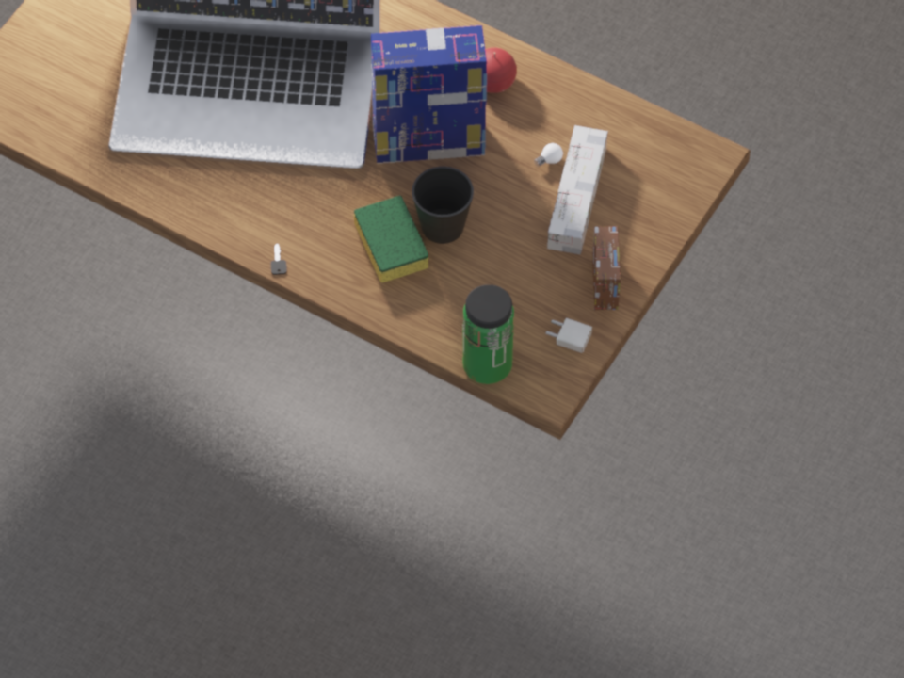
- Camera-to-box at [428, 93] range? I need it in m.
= 4.44
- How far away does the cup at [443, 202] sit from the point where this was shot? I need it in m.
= 4.51
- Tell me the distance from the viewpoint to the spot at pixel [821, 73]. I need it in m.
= 5.81
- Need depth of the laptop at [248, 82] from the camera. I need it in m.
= 4.62
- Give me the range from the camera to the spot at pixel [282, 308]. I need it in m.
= 5.55
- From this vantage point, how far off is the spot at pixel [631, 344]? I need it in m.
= 5.52
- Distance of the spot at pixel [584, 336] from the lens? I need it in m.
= 4.39
